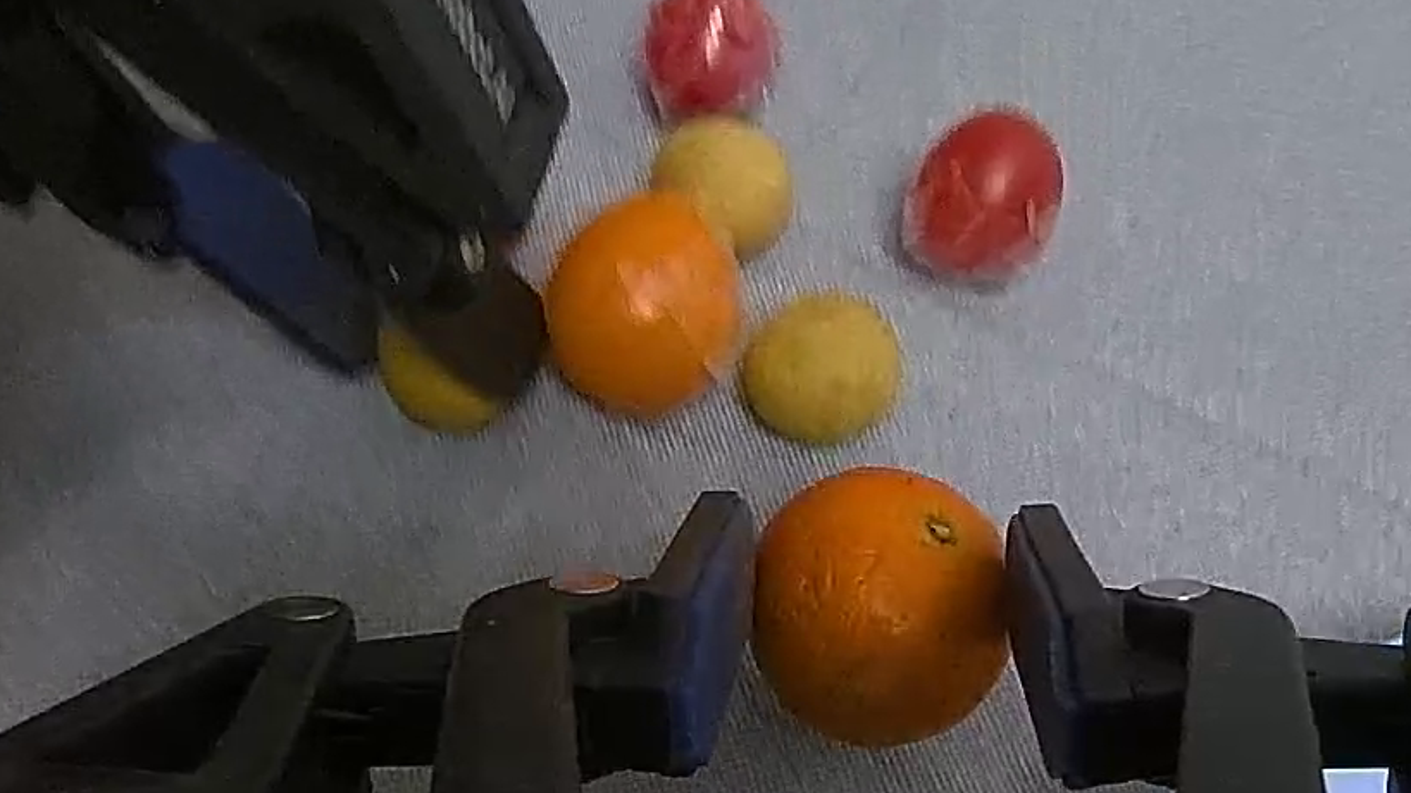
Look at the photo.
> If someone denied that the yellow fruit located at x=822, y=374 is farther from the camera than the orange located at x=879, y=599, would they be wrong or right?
Wrong
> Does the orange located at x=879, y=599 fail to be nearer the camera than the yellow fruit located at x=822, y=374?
No
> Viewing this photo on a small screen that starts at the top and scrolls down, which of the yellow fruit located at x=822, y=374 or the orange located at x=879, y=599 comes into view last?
The orange
